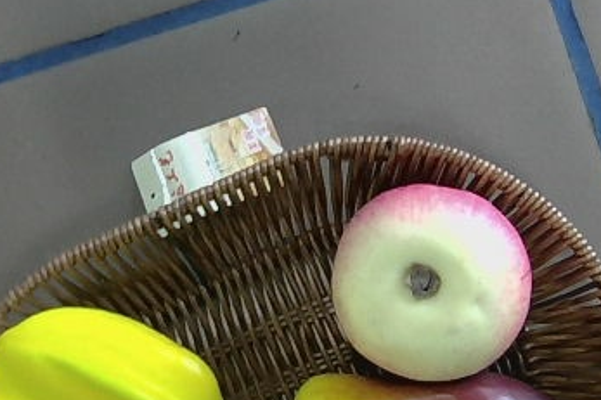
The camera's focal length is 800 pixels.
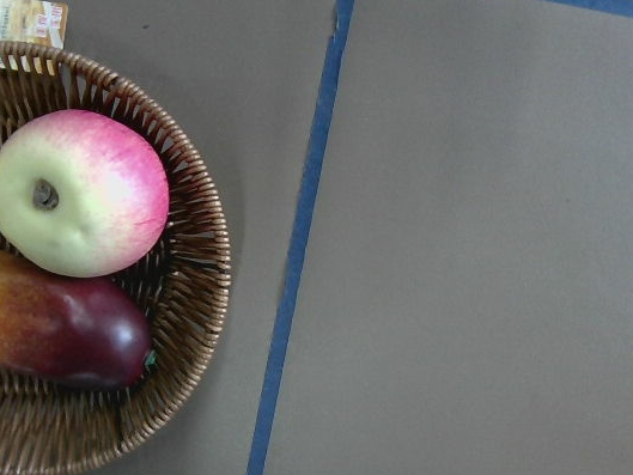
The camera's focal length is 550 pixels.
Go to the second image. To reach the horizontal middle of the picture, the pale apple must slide right.
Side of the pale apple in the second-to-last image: right.
